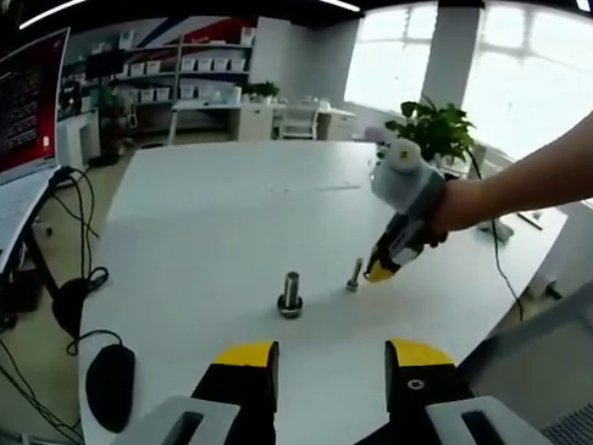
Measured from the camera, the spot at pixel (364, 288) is 41.1 centimetres away.
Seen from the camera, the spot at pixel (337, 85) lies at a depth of 441.6 centimetres.
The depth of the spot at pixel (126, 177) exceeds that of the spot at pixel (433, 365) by 64.5 centimetres.
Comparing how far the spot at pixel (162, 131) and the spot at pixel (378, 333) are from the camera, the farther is the spot at pixel (162, 131).
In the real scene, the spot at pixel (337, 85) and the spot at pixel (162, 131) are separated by 346.4 centimetres, point to point.
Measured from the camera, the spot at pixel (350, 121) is 334.0 centimetres away.
